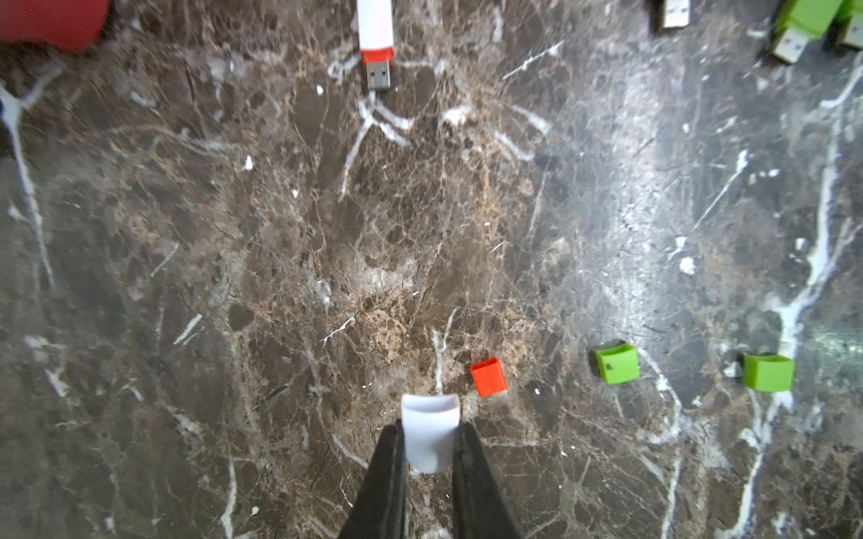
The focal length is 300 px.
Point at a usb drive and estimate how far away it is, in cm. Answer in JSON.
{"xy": [375, 28], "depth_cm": 15.6}
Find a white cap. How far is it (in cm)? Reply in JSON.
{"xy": [428, 413], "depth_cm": 8.9}
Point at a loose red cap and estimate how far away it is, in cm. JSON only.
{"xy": [489, 377], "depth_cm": 17.2}
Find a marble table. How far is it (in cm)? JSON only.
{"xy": [234, 256], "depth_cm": 18.2}
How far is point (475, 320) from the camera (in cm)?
17.7
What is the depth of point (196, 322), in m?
0.188
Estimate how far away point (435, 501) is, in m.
0.190
